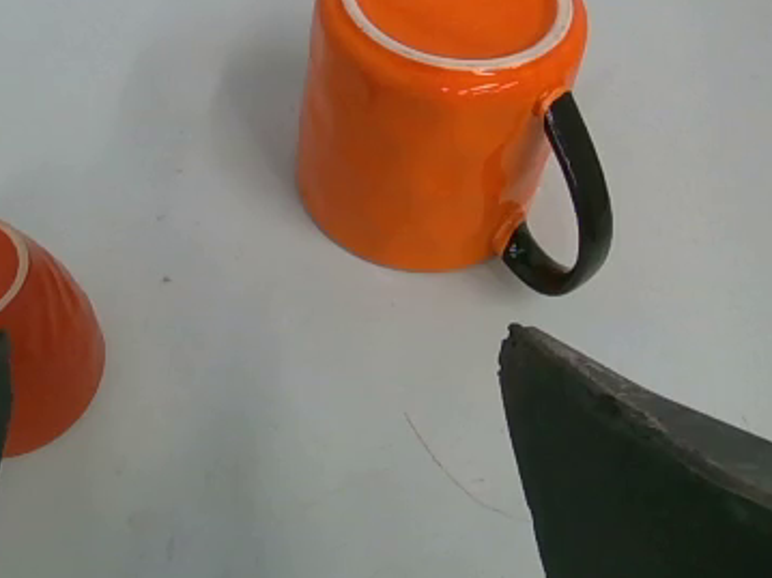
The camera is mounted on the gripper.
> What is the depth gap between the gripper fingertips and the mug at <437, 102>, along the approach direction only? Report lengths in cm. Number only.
9.9
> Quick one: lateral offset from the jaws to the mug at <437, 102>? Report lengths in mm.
right by 49
